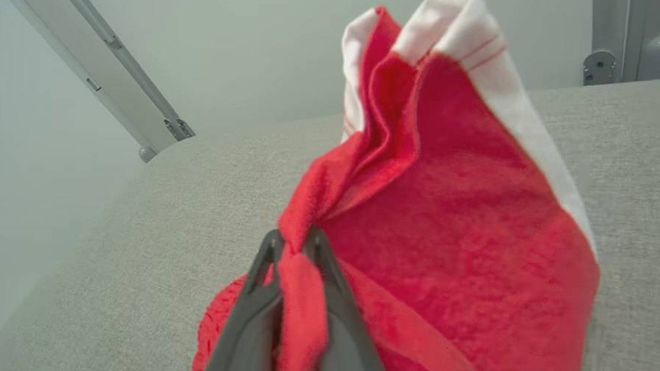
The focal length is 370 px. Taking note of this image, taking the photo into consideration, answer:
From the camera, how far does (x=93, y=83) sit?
2.930ft

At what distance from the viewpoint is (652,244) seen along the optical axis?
191mm

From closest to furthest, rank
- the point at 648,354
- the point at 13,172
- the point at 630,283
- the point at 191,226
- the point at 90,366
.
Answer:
the point at 648,354
the point at 630,283
the point at 90,366
the point at 191,226
the point at 13,172

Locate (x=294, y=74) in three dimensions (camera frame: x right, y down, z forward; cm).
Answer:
(-7.5, -23.0, 77.4)

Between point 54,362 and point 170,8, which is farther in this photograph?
point 170,8

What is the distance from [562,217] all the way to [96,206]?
3.335 ft

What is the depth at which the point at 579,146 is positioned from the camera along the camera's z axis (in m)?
0.26

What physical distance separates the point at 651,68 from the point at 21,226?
116.3 centimetres

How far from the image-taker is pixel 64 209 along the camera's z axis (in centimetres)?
82.2

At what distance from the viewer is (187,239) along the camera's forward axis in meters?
0.35

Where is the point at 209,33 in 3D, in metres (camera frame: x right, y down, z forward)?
(-0.260, -0.328, 0.785)

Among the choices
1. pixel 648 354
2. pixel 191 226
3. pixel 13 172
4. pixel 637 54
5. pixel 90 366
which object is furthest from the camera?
pixel 13 172

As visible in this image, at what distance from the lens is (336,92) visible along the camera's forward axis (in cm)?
76.2

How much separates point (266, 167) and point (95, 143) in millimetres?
744

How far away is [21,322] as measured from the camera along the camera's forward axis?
1.285ft

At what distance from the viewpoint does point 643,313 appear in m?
0.17

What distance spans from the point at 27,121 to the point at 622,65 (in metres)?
1.10

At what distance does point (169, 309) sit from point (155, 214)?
0.548 feet

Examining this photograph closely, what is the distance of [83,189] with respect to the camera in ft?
2.83

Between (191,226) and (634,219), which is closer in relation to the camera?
(634,219)

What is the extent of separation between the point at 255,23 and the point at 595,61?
550 mm

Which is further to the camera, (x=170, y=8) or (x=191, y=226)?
(x=170, y=8)

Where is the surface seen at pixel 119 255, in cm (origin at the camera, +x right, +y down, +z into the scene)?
(-24.0, 8.0, 38.9)
